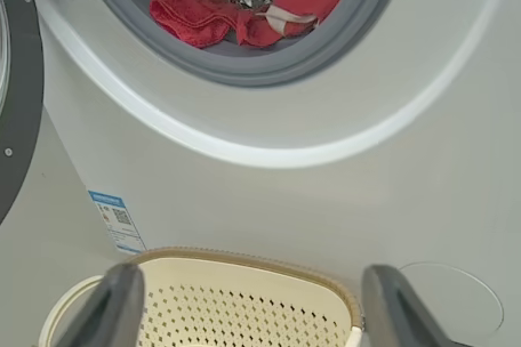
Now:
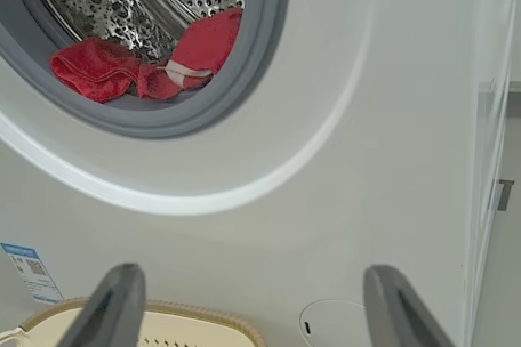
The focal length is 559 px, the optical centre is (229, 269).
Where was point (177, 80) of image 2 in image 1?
[278, 26]
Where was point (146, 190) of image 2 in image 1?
[240, 141]
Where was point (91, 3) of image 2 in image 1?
out of view
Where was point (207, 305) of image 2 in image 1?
[293, 262]
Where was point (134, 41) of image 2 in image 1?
out of view
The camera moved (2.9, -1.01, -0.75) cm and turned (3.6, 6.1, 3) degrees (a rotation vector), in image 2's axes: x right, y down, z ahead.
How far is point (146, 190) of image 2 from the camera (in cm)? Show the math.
In image 1: (240, 141)
Lens distortion: small
With the camera's turn undone = (240, 141) rotated by (-3.6, -6.1, -3) degrees = (175, 178)
Parallax in x = 175 − 146 = 29 px
Pixels from centre = 175 − 229 = -54 px
Depth = (focal length × move right − pixels from centre × move ahead) ÷ parallax = (559 × 2.9 − (-54) × (-0.75)) ÷ 29 = (1621.1 − 40.5) ÷ 29 = 1580.6 ÷ 29 = 54.5 cm
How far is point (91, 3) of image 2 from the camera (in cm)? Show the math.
In image 1: out of view, so can't triangulate
Depth by eye ≈ 59.2 cm
